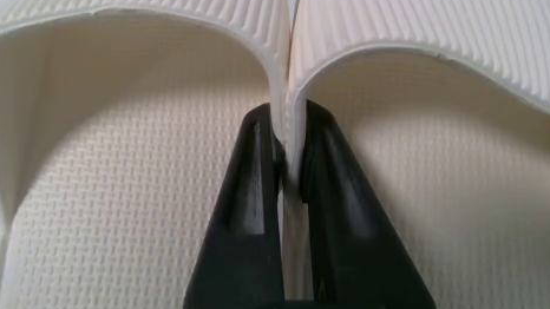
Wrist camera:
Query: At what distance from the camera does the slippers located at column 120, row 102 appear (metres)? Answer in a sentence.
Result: That's 0.211 meters.
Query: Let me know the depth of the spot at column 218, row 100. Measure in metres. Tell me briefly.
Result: Close to 0.211 meters.
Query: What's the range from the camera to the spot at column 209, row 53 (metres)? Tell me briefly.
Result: Around 0.210 meters.
